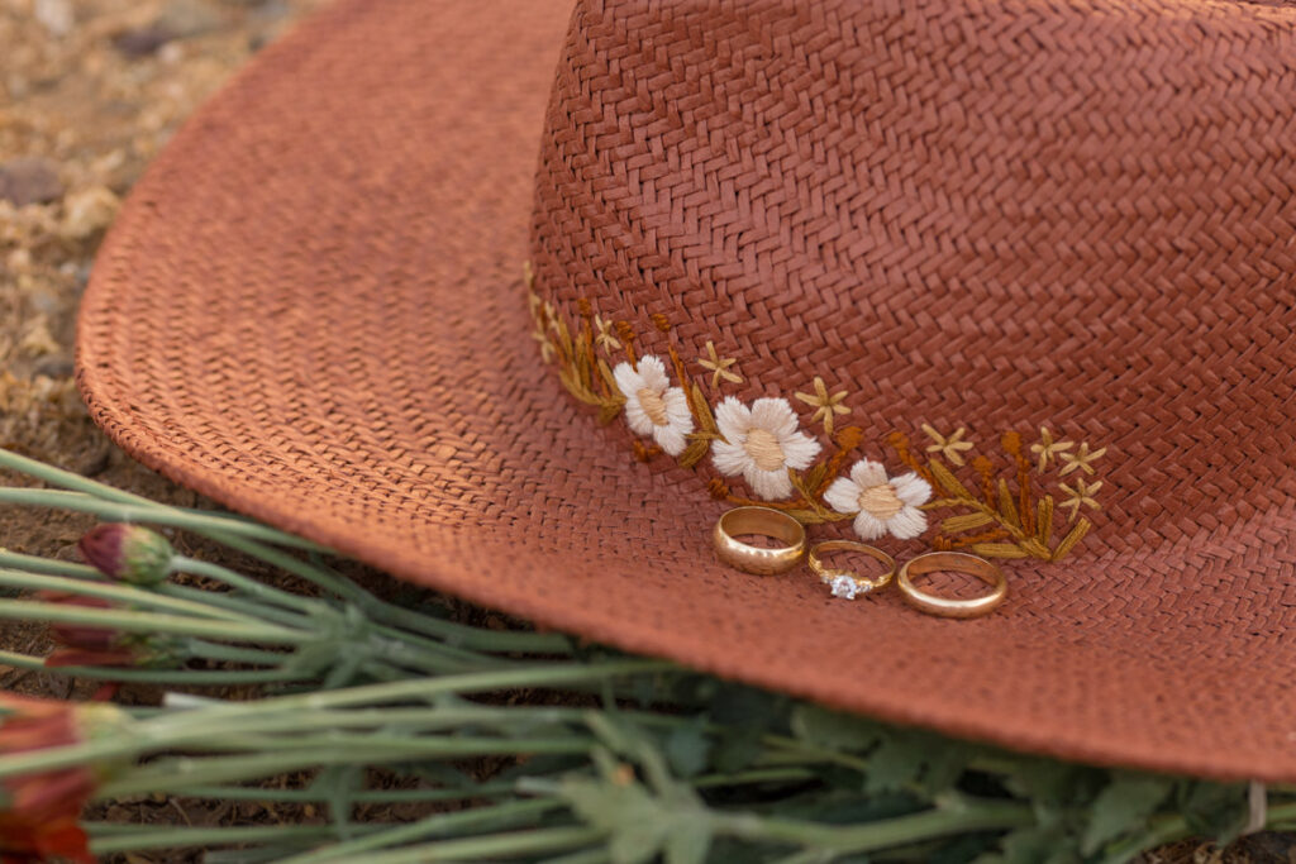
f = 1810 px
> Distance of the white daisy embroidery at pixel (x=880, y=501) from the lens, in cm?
34.1
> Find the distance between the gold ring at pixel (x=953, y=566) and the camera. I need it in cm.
34.2
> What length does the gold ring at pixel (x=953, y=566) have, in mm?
21
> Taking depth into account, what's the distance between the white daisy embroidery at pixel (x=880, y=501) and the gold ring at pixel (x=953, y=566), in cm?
1.9
